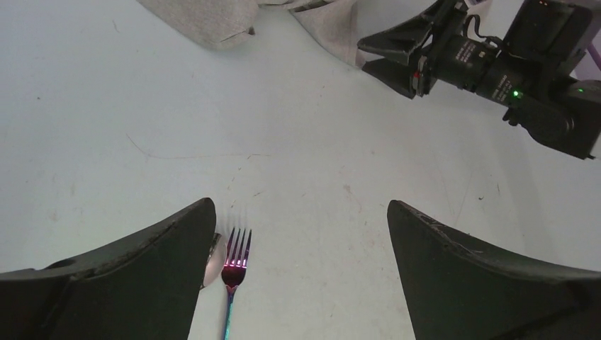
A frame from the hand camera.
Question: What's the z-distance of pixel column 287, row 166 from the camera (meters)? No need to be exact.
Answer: Approximately 0.39 meters.

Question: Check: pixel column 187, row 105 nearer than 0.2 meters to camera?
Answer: nope

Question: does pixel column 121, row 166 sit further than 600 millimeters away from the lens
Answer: nope

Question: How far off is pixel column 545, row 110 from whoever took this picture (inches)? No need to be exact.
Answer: Looks like 12 inches.

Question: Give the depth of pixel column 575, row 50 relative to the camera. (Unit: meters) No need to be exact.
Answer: 0.29 meters.

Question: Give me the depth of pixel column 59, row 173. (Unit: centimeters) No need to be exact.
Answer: Roughly 31 centimeters.

